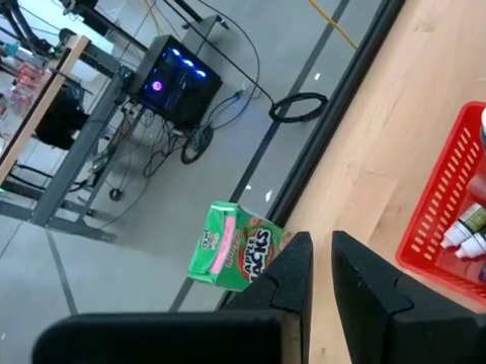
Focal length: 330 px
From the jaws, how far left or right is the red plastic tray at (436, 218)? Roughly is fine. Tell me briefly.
That's 0.12 meters to the right.
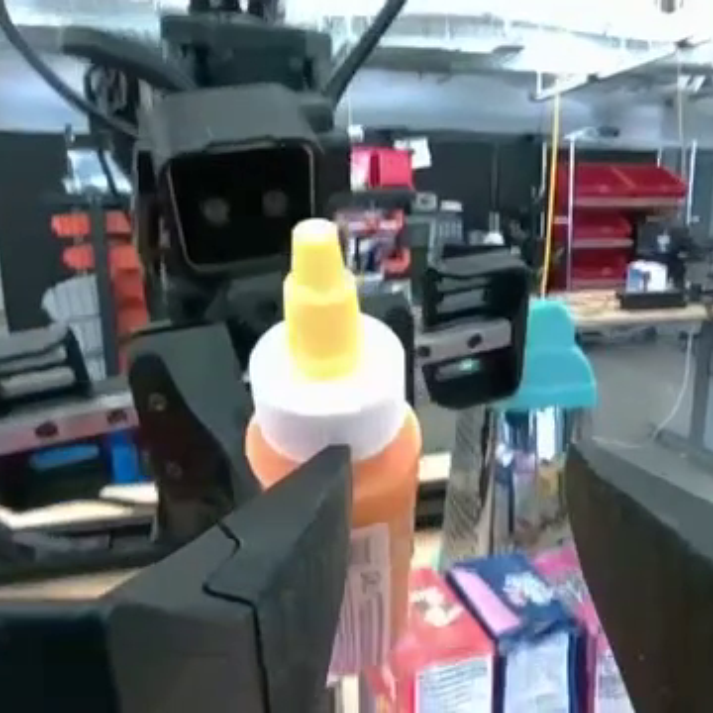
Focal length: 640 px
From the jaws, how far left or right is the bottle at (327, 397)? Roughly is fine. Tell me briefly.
That's 0.02 meters to the left.
